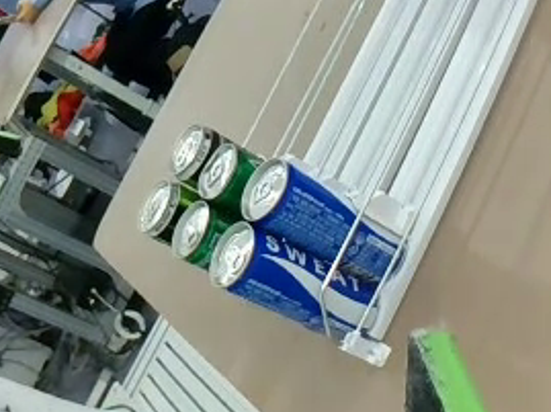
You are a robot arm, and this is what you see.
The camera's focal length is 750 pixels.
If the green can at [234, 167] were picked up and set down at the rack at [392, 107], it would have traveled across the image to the right.
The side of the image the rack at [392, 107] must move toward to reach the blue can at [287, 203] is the left.
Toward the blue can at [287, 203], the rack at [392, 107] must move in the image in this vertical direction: down.
